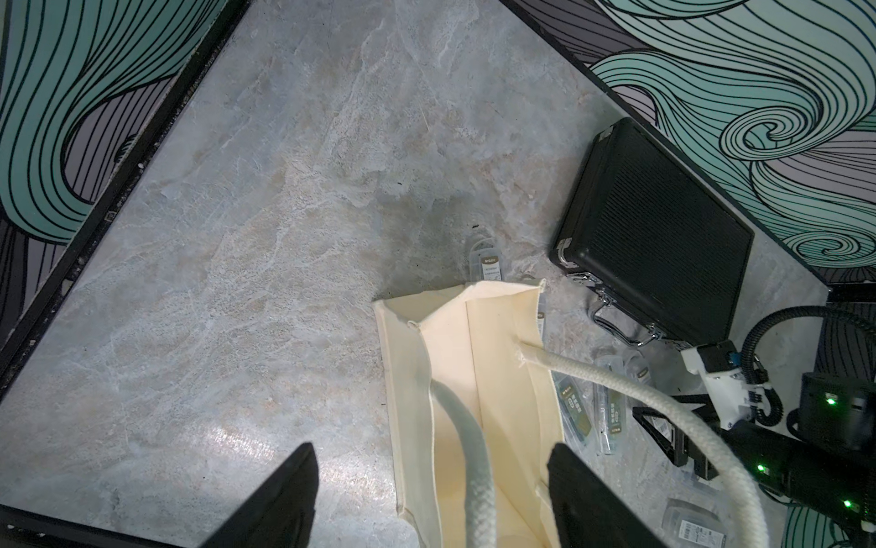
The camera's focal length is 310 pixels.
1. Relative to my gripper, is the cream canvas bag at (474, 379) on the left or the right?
The cream canvas bag at (474, 379)? right.
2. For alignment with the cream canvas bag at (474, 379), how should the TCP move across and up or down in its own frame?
Go 5.3 cm right and 18.9 cm down.
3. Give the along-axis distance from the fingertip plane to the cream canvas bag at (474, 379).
22.7 cm forward.
